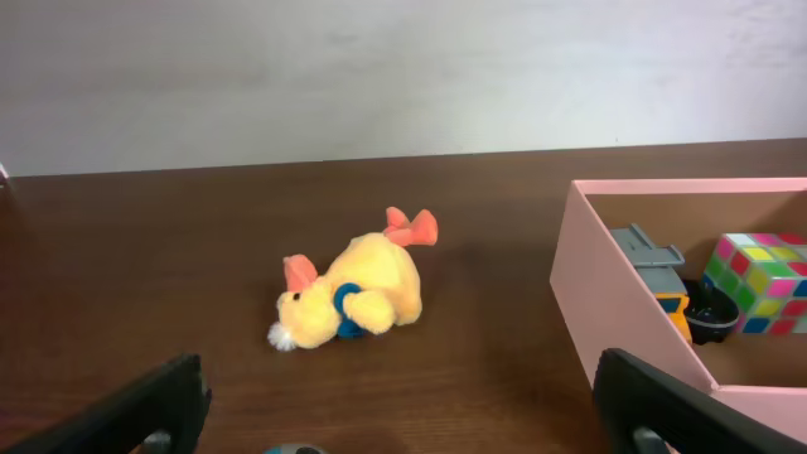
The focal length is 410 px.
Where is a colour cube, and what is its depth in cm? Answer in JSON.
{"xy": [758, 262], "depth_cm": 29.4}
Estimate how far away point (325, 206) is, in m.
0.501
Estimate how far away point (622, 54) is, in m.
0.559
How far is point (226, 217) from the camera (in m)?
0.490
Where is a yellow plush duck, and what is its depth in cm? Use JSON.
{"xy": [343, 303], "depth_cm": 29.6}
